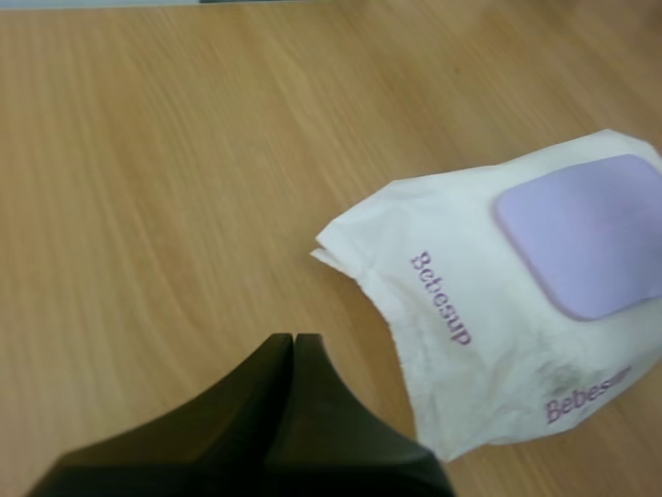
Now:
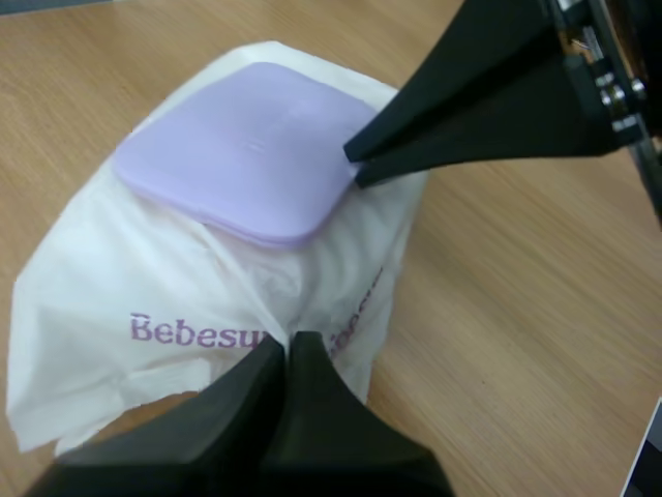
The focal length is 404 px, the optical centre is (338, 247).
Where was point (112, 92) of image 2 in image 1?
[368, 80]
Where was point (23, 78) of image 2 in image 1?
[308, 55]
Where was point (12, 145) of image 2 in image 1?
[302, 108]
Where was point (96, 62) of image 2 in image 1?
[357, 52]
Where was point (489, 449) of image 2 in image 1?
[626, 453]
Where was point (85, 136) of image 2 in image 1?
[348, 112]
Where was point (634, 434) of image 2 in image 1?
out of view
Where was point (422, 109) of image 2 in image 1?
out of view
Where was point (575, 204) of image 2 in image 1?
out of view
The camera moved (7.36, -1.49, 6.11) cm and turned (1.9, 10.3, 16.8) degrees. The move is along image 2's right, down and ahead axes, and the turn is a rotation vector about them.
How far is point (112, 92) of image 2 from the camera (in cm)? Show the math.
In image 1: (368, 80)
Lens distortion: small
Without the rotation = (368, 80) rotated by (-1.9, -10.3, -16.8) degrees = (248, 102)
Shift in x = 248 − 112 = 136 px
Pixels from centre = 248 − 338 = -90 px
Depth = (focal length × move right − pixels from centre × move ahead) ÷ shift = (404 × 7.36 − (-90) × 6.11) ÷ 136 = (2973.44 − (-549.9)) ÷ 136 = 3523.34 ÷ 136 = 25.9 cm
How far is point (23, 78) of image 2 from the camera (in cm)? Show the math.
In image 1: (308, 55)
Lens distortion: small
Without the rotation = (308, 55) rotated by (-1.9, -10.3, -16.8) degrees = (181, 91)
Shift in x = 181 − 23 = 158 px
Pixels from centre = 181 − 338 = -157 px
Depth = (focal length × move right − pixels from centre × move ahead) ÷ shift = (404 × 7.36 − (-157) × 6.11) ÷ 158 = (2973.44 − (-959.27)) ÷ 158 = 3932.71 ÷ 158 = 24.9 cm
